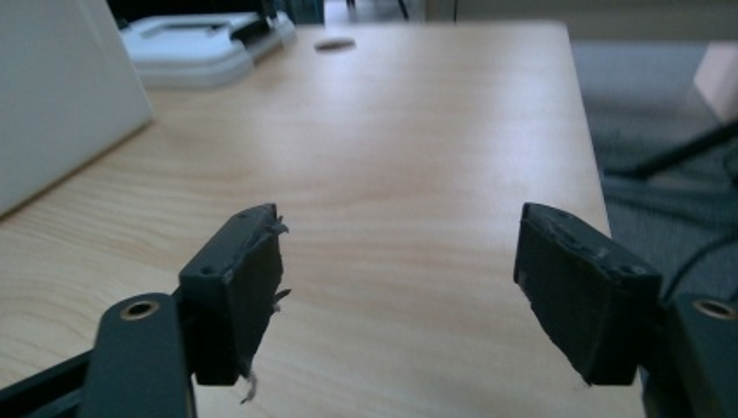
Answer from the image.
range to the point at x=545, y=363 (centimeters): 13
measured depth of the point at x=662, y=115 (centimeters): 136
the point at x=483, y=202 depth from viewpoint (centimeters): 19
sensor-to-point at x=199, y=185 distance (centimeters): 23
